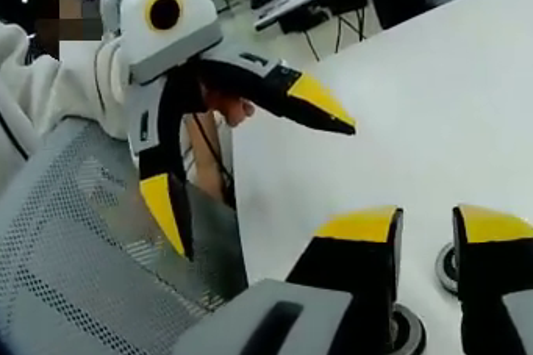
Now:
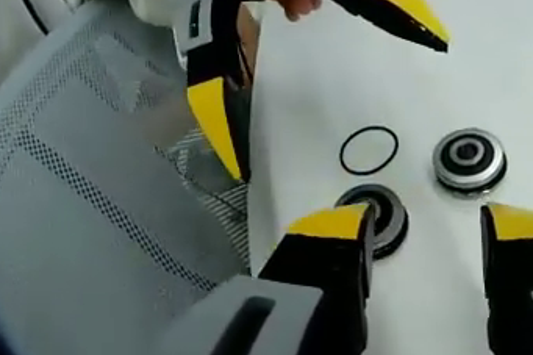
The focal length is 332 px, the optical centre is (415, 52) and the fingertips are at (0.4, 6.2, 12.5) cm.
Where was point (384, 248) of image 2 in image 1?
out of view
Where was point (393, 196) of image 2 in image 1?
[409, 313]
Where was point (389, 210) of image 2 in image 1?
[407, 327]
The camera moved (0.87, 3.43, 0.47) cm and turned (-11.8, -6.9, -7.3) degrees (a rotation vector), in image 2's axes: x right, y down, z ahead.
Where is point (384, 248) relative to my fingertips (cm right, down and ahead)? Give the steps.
Match in image 1: out of view, so can't triangulate
Estimated depth ≈ 15.1 cm
Right of the camera ≈ -1.6 cm
Down from the camera ≈ 10.2 cm
Offset = (right, down, depth) − fingertips = (-1.6, 10.2, 15.1) − (0.4, 6.2, 12.5) = (-2.0, 4.0, 2.6) cm
Is that point where the fingertips would close? no
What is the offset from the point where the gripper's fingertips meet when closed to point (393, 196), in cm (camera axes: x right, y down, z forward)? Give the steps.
Match in image 1: (409, 313)
Lens distortion: too large to triangulate
Estimated depth ≈ 17.1 cm
Right of the camera ≈ -1.3 cm
Down from the camera ≈ 8.0 cm
Offset = (right, down, depth) − fingertips = (-1.3, 8.0, 17.1) − (0.4, 6.2, 12.5) = (-1.7, 1.8, 4.6) cm
Is that point where the fingertips would close? no
